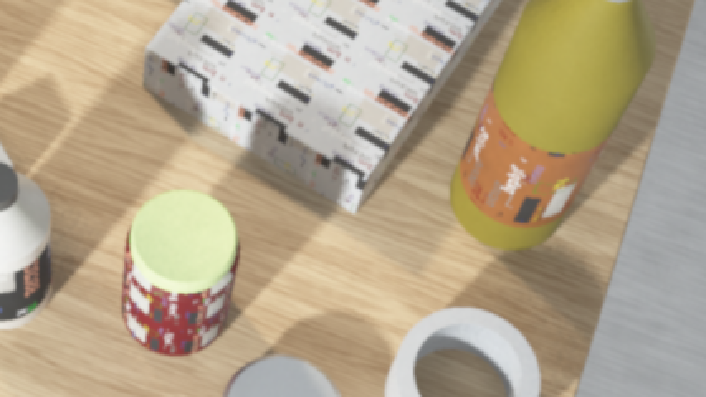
Estimate how far from the lens the jar at (x=179, y=272) is.
=> Looks like 115.2 cm.
How far does pixel (x=224, y=268) lie from the point of view of this shot?
=> About 115.9 cm.
what is distance of the bottle at (x=554, y=103) to the camera
=> The camera is 114.4 cm from the bottle at (x=554, y=103).
How far away from the viewer does pixel (x=15, y=217) sit?
=> Roughly 113.9 cm.
What's farther from the viewpoint: pixel (x=625, y=242) or pixel (x=290, y=129)?
=> The farther one is pixel (x=625, y=242).
Compute the depth of pixel (x=66, y=250) in camera coordinates.
=> Looks like 128.3 cm.
